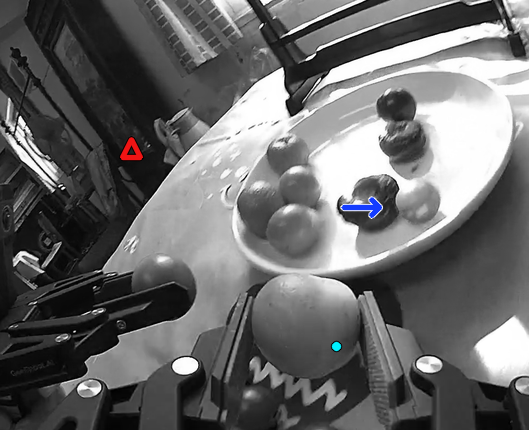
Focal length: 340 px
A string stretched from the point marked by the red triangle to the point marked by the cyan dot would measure 1935mm.
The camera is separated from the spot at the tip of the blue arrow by 213mm.
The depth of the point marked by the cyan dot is 100mm.
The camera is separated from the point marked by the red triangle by 1809mm.
